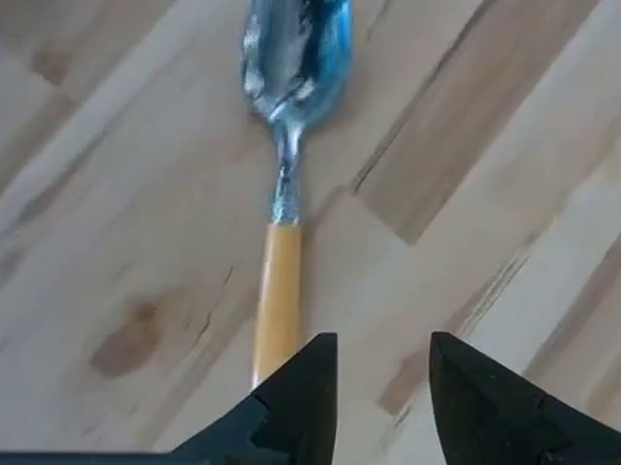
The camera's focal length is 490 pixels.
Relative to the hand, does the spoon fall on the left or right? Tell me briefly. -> Going by the photo, left.
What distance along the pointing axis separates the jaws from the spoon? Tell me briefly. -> Close to 10.8 centimeters.
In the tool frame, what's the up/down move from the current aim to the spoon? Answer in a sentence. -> The spoon is 7.6 centimeters up.
